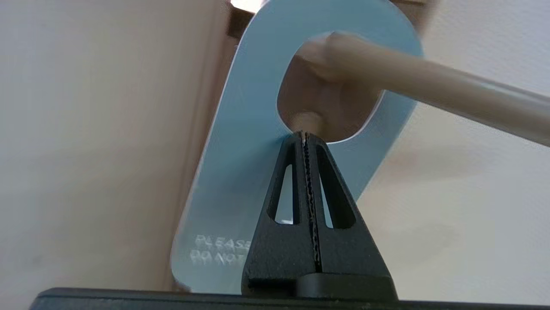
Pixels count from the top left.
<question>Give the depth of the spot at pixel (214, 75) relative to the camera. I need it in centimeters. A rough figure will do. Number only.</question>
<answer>46</answer>
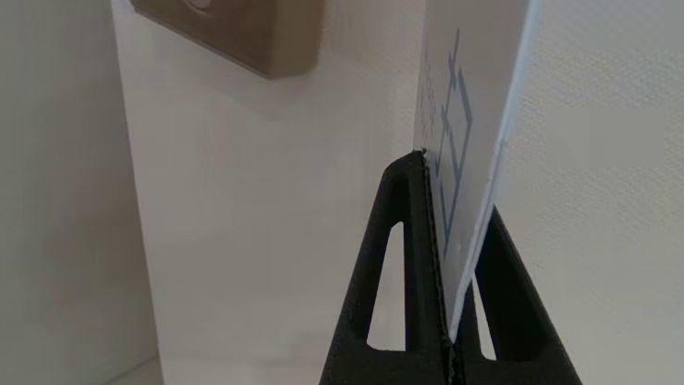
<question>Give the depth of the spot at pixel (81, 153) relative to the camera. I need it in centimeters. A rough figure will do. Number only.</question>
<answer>75</answer>
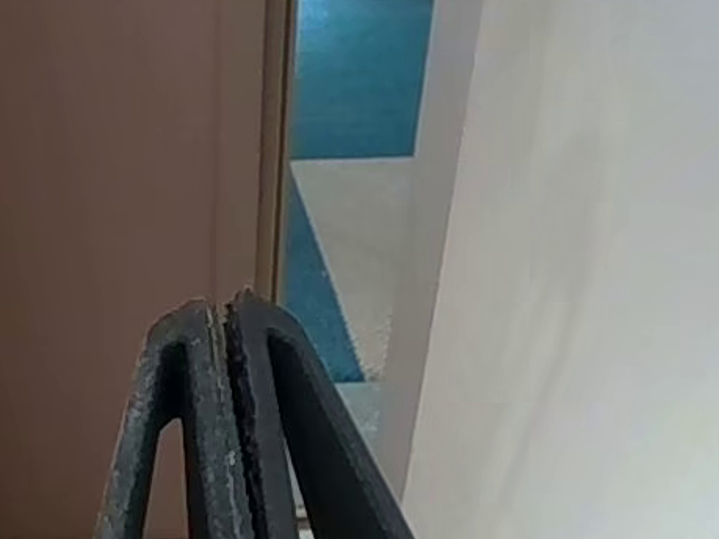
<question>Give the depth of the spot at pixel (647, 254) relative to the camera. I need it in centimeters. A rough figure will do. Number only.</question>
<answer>78</answer>
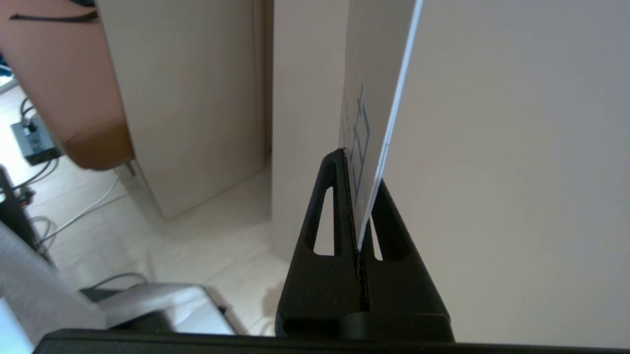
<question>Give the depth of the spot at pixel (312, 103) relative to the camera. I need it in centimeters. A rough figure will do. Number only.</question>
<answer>52</answer>
